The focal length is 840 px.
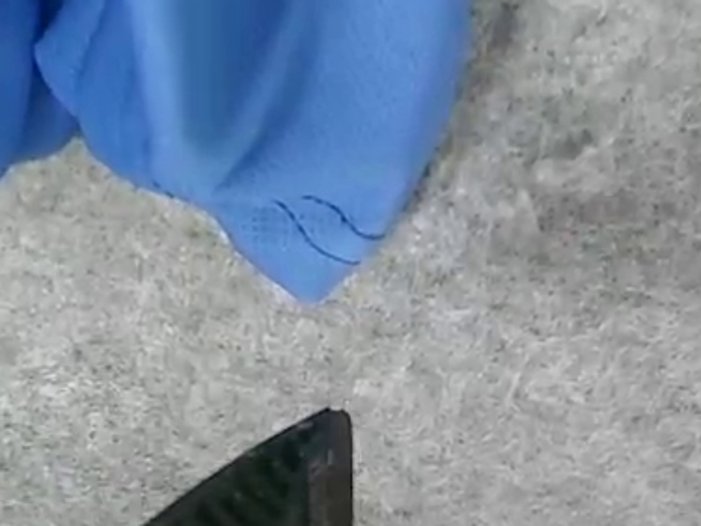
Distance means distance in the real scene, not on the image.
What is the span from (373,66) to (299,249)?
34mm

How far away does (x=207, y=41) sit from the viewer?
9.9 centimetres

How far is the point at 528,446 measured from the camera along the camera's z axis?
181mm

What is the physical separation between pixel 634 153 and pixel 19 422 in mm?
140

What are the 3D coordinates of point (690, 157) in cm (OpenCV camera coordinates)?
(6.3, -2.0, 15.2)

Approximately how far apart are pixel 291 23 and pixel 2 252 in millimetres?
90

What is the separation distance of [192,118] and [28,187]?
0.076 metres

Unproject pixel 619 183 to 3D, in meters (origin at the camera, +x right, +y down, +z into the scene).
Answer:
(0.051, -0.015, 0.155)

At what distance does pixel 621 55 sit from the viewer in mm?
146

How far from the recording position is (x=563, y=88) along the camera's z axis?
150 millimetres

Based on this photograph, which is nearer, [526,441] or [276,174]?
[276,174]

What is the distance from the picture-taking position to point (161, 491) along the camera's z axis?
19.3cm

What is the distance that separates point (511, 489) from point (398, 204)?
8.4 cm

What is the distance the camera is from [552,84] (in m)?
0.149

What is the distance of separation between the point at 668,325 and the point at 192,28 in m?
0.114

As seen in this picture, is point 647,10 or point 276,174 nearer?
point 276,174

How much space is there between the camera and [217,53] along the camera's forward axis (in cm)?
10.1

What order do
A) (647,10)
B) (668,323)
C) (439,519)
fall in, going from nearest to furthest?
(647,10), (668,323), (439,519)

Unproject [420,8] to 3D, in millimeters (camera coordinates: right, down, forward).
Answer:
(9, -34, 114)

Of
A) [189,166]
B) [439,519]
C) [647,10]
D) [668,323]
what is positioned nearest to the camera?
[189,166]

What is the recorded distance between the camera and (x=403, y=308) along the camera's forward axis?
169 millimetres

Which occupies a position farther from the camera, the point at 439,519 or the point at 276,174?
the point at 439,519

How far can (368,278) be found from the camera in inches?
6.59
